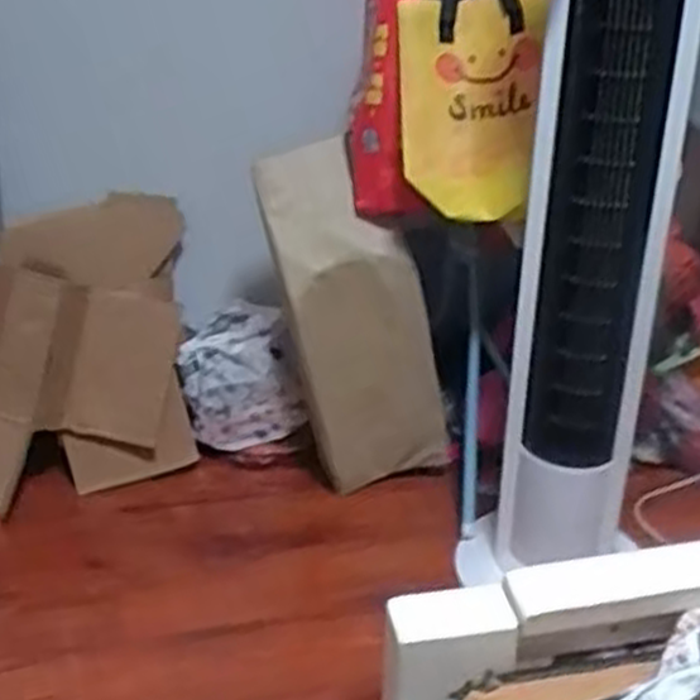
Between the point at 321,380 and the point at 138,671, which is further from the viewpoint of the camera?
the point at 321,380

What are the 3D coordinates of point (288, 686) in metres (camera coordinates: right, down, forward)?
(-0.081, 0.446, 1.323)

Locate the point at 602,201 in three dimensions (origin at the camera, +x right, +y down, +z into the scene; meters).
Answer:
(0.299, -0.176, 1.163)

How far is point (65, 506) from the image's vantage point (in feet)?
5.459

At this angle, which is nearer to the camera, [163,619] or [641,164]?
[641,164]

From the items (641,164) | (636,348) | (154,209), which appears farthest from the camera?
(154,209)

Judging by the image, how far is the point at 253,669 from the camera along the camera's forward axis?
4.409 feet

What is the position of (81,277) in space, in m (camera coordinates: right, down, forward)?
(-0.426, -0.115, 1.566)

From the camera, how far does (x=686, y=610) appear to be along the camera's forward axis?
0.799 m

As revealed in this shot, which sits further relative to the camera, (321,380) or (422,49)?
(321,380)

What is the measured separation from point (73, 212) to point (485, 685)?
105.0 cm

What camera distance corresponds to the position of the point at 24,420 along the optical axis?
163.8 cm

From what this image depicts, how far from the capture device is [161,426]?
1662 millimetres

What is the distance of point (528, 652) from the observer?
2.622 feet

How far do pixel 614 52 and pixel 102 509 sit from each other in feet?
3.579

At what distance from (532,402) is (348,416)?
1.274 ft

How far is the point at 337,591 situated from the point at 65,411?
1.815ft

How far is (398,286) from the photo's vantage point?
149.1 cm

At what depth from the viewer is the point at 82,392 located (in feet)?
5.341

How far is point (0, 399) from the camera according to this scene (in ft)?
5.322

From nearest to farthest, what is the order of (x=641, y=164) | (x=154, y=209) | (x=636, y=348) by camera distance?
1. (x=641, y=164)
2. (x=636, y=348)
3. (x=154, y=209)

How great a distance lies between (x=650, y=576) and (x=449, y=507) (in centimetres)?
83.6

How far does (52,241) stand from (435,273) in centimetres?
60.2
